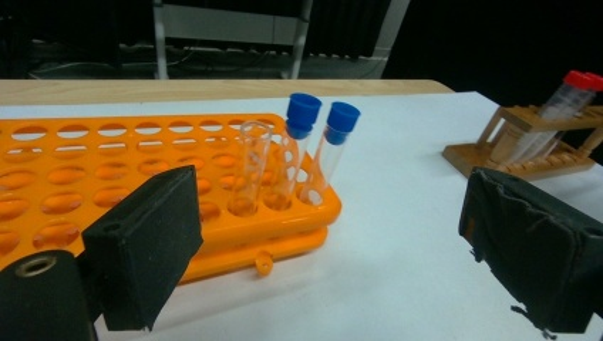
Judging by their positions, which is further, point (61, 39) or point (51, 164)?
point (61, 39)

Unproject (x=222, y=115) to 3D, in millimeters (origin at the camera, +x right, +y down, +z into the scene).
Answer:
(-66, -46, 257)

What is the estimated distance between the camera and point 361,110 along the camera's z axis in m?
0.44

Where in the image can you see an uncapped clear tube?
(251, 166)

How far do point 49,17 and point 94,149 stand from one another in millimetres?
1782

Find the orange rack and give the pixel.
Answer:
[142, 176]

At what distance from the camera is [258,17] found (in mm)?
1639

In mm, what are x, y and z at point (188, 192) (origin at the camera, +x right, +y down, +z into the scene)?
(-31, 6, 85)

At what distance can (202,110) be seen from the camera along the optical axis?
0.35 metres

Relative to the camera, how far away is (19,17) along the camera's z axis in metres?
1.42

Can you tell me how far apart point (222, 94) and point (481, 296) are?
1.218 feet

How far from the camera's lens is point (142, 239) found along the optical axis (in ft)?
0.21

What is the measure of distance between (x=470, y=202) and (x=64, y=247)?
16.9 centimetres

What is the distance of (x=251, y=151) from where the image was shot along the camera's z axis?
0.504 feet

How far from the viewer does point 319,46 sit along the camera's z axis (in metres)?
2.38

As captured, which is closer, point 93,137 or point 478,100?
point 93,137

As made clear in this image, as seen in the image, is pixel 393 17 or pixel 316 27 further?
pixel 393 17

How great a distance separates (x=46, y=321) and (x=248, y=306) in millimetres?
151

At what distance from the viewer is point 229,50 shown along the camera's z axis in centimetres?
213.7
